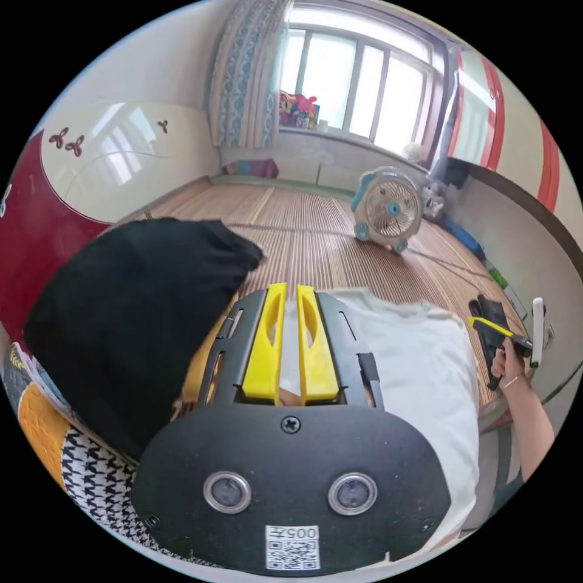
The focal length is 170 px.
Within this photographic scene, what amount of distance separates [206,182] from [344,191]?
1.29 meters

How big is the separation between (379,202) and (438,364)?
2.130 feet

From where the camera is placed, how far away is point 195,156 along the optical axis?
37.49 inches

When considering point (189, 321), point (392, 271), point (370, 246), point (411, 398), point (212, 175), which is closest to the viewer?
point (189, 321)

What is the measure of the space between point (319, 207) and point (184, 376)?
3.551 ft

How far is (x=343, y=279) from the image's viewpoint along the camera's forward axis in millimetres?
520

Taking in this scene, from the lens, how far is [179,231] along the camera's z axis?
0.849 ft

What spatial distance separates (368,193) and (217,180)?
1394mm

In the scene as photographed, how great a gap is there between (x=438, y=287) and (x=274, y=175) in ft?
5.57

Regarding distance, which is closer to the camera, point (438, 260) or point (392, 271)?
point (392, 271)

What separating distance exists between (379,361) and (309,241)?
0.50m

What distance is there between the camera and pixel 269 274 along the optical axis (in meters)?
0.49

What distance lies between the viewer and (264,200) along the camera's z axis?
0.97 m

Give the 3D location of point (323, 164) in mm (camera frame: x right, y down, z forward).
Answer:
(294, -1288, 1392)

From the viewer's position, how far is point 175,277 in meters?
0.20

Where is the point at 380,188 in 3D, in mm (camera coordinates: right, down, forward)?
(368, -455, 594)

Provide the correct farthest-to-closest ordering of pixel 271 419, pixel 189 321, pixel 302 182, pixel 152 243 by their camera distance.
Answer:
pixel 302 182
pixel 152 243
pixel 189 321
pixel 271 419

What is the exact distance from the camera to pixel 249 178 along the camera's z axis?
1.41 metres

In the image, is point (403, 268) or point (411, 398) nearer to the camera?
point (411, 398)

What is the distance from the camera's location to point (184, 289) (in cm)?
19.9

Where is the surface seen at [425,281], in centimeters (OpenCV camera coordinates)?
(55.1, -5.8, 59.4)

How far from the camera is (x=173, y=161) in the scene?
0.74m

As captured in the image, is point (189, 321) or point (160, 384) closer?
point (160, 384)
